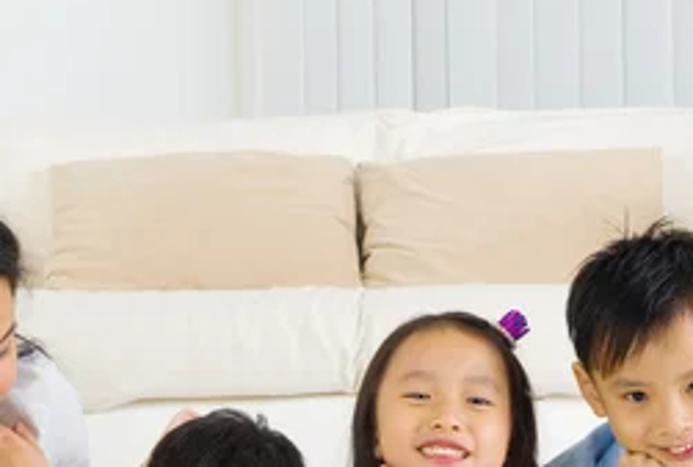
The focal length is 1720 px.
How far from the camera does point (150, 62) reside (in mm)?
4169

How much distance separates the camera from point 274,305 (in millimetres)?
2573

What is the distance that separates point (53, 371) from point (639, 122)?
181 centimetres

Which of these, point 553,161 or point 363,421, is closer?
point 363,421

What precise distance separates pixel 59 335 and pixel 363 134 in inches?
40.2

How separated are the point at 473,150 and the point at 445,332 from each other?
69.2 inches

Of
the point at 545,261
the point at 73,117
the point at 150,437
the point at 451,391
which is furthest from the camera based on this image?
the point at 73,117

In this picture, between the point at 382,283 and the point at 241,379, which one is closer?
the point at 241,379

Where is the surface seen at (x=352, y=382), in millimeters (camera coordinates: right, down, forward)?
(8, 219, 2518)

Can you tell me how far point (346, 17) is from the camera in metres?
4.16

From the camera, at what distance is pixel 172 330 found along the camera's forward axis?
2.55 m

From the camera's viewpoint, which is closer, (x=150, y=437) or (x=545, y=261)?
(x=150, y=437)

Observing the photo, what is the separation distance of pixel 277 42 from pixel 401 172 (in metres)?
1.20

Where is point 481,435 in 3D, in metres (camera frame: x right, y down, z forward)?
(0.12, 0.18, 1.52)

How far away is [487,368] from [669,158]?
5.68 feet

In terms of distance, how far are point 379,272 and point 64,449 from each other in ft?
4.78

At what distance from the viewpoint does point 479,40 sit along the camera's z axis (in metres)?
4.00

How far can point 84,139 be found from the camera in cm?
336

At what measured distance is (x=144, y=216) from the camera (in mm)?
3027

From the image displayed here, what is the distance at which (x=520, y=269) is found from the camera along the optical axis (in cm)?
295

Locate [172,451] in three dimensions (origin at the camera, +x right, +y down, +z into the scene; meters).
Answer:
(-0.16, 0.20, 1.55)

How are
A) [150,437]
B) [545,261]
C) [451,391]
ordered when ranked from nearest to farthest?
1. [451,391]
2. [150,437]
3. [545,261]

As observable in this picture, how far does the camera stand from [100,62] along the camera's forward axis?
4.08 meters
